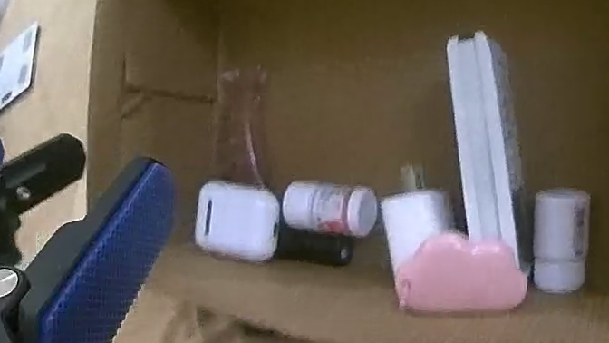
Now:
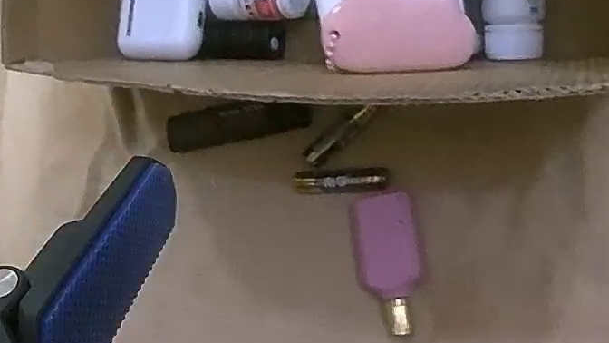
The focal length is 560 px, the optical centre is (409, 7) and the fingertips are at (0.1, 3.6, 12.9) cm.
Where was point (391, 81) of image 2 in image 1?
[456, 330]
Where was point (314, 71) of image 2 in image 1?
[385, 303]
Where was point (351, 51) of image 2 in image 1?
[420, 298]
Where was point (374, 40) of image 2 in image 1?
[440, 290]
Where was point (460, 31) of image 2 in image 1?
[515, 284]
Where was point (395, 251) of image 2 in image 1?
out of view
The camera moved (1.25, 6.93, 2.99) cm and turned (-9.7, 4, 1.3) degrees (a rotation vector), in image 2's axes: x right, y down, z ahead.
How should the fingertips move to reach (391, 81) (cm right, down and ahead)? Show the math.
Match in image 1: (456, 330)
Lens distortion: too large to triangulate
Depth by eye: about 18.4 cm
Right of the camera = (x - centre x) * depth / focal length = (391 - 409) * 18.4 / 560 = -0.6 cm
Down from the camera = (y - centre y) * depth / focal length = (81 - 7) * 18.4 / 560 = 2.4 cm
From the fingertips = (right, down, depth) - fingertips = (-0.6, 2.4, 18.4) - (0.1, 3.6, 12.9) = (-0.7, -1.2, 5.5) cm
Would the fingertips close on that exact spot? no
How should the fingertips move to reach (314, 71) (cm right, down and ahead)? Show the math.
Match in image 1: (385, 303)
Lens distortion: too large to triangulate
Depth by eye: about 21.8 cm
Right of the camera = (x - centre x) * depth / focal length = (314 - 409) * 21.8 / 560 = -3.7 cm
Down from the camera = (y - centre y) * depth / focal length = (71 - 7) * 21.8 / 560 = 2.5 cm
From the fingertips = (right, down, depth) - fingertips = (-3.7, 2.5, 21.8) - (0.1, 3.6, 12.9) = (-3.8, -1.1, 8.9) cm
Would the fingertips close on that exact spot? no
